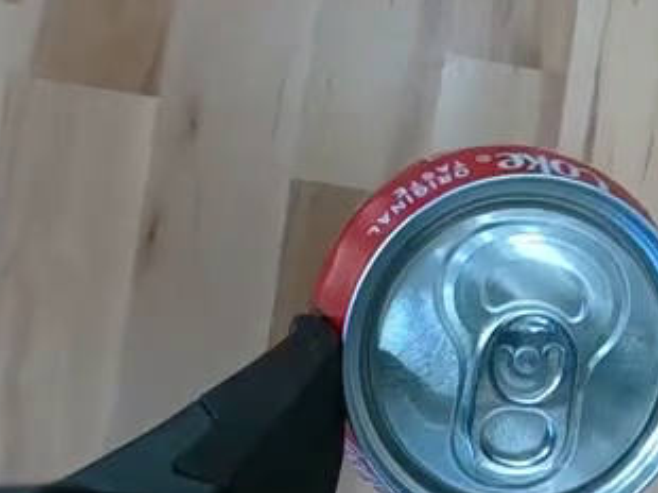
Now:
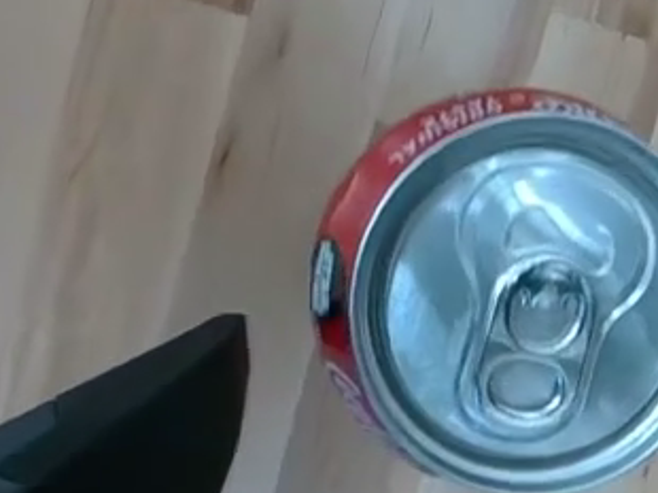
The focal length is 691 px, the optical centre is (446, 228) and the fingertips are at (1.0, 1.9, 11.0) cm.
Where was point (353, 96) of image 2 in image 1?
[266, 160]
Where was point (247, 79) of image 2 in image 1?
[164, 158]
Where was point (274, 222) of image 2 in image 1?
[209, 289]
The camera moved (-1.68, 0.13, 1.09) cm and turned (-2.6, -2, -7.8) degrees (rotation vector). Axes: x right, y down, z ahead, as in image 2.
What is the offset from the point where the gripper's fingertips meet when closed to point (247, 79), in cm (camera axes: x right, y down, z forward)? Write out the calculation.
Same point in image 1: (164, 158)
Lens distortion: small
Without the rotation = (164, 158) rotated by (2.6, 2, 7.8) degrees = (204, 92)
Shift in x = 204 - 247 = -43 px
Pixels from centre = 204 - 446 = -242 px
Depth = (focal length * move right - pixels from centre * move ahead) / shift = (691 * (-1.68) - (-242) * 1.09) / (-43) = (-1160.88 - (-263.78)) / (-43) = -897.1 / (-43) = 20.9 cm
Right of the camera = (x - centre x) * depth / focal length = (247 - 446) * 20.9 / 691 = -6.0 cm
Down from the camera = (y - centre y) * depth / focal length = (79 - 228) * 20.9 / 691 = -4.5 cm
Offset = (right, down, depth) - fingertips = (-6.0, -4.5, 20.9) - (1.0, 1.9, 11.0) = (-7.0, -6.4, 9.9) cm
Between the fingers? no
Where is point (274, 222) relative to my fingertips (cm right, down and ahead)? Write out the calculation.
Same point in image 1: (209, 289)
Lens distortion: small
Without the rotation = (209, 289) rotated by (2.6, 2, 7.8) degrees = (232, 226)
Shift in x = 232 - 274 = -42 px
Pixels from centre = 232 - 446 = -214 px
Depth = (focal length * move right - pixels from centre * move ahead) / shift = (691 * (-1.68) - (-214) * 1.09) / (-42) = (-1160.88 - (-233.26)) / (-42) = -927.62 / (-42) = 22.1 cm
Right of the camera = (x - centre x) * depth / focal length = (274 - 446) * 22.1 / 691 = -5.5 cm
Down from the camera = (y - centre y) * depth / focal length = (222 - 228) * 22.1 / 691 = -0.2 cm
Offset = (right, down, depth) - fingertips = (-5.5, -0.2, 22.1) - (1.0, 1.9, 11.0) = (-6.5, -2.1, 11.1) cm
Between the fingers? no
